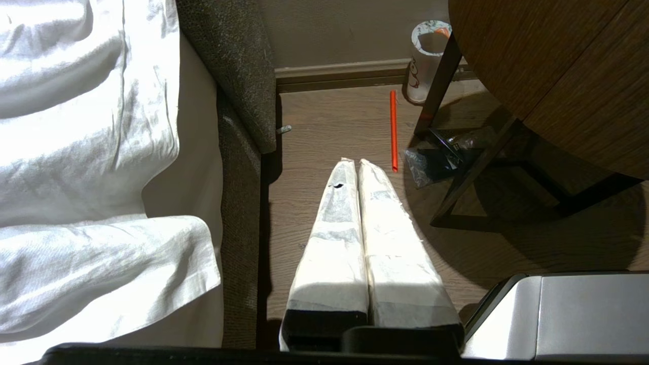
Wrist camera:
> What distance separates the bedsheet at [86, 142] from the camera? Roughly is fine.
19 cm
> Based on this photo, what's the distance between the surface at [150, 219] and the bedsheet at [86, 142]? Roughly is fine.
6 cm
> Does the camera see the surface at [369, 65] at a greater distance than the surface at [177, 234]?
yes
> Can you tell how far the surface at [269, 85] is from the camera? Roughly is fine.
68 cm
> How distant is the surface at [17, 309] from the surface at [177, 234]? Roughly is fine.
8 cm
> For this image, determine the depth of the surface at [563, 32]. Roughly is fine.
24 cm
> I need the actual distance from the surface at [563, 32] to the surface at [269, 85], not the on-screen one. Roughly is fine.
54 cm
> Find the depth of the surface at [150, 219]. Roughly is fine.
21 cm
